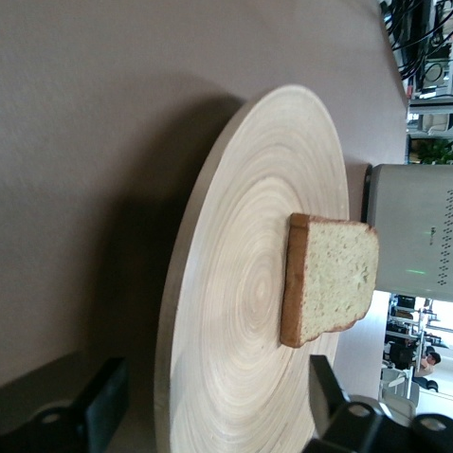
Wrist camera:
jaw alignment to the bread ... 9cm right, 2cm up
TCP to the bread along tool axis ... 18cm
